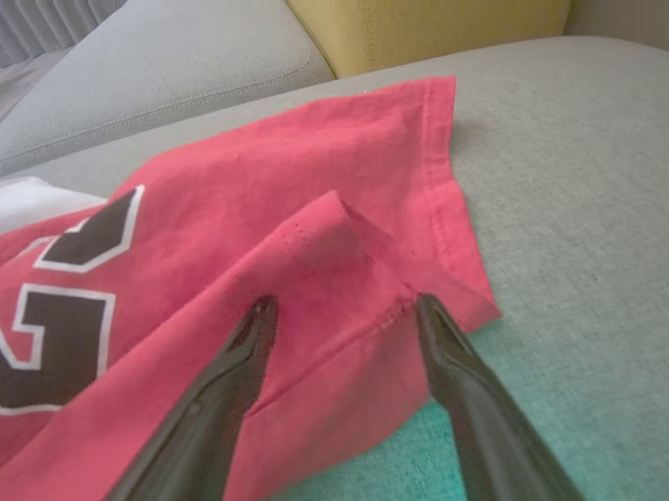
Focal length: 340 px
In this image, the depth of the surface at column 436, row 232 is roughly 16 cm.
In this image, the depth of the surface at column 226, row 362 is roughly 8 cm.
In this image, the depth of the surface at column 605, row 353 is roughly 12 cm.
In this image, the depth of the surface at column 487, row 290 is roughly 14 cm.
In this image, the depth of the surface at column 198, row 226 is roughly 13 cm.
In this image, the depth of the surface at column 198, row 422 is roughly 7 cm.
